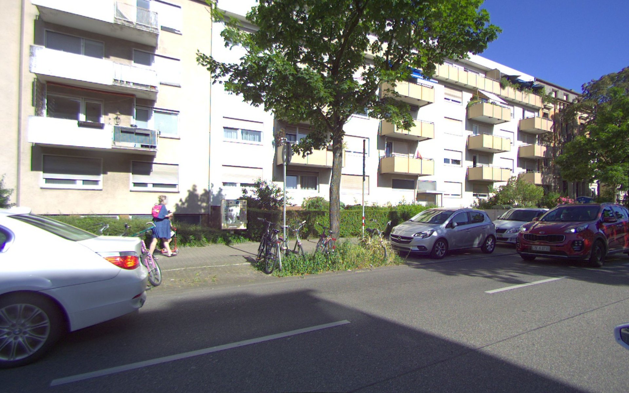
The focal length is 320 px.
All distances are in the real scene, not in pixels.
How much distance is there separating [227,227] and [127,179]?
23.6 ft

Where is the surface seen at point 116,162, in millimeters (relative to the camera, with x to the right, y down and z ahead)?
(-9937, -1744, 16027)

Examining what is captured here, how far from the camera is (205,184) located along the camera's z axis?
18128 mm

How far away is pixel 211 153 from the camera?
18.3 m

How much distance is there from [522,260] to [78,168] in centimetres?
1841

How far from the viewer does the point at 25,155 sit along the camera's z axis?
14.3 meters

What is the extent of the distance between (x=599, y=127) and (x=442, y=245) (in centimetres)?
1375

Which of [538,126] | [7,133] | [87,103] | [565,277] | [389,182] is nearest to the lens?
[565,277]

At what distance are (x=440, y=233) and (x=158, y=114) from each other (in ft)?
49.9

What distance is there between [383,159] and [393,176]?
2.23 meters

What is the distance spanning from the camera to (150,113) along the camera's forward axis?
55.3 ft

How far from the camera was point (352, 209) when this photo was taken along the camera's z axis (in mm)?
13914

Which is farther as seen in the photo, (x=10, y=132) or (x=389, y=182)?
(x=389, y=182)

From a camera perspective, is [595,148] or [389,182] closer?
[595,148]

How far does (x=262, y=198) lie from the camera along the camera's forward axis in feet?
49.8

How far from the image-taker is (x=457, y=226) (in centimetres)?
1012

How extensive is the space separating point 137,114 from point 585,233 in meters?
18.9

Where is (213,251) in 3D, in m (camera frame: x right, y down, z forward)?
(-2.95, 1.44, 9.19)

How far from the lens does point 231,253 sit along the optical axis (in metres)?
9.01

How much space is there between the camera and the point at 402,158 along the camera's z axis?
23563 mm

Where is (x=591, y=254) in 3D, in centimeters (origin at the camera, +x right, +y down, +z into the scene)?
(703, 136, 825)

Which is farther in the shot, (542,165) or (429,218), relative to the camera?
(542,165)

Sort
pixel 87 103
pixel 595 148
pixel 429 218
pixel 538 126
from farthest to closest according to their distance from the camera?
pixel 538 126, pixel 87 103, pixel 595 148, pixel 429 218
